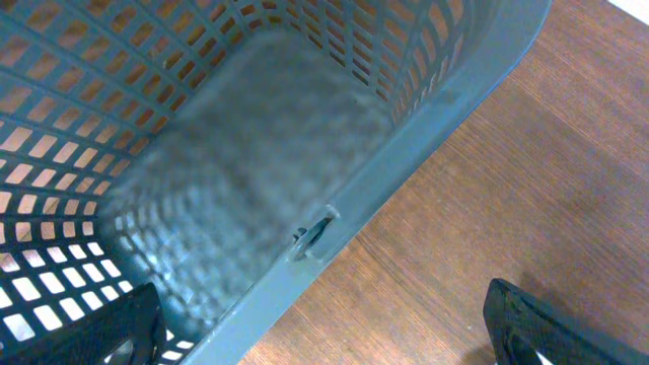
Query: How far would my fingertips travel in a straight line to get to the grey basket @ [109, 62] (centimeters)? Format: JSON
Result: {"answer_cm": 30.8}
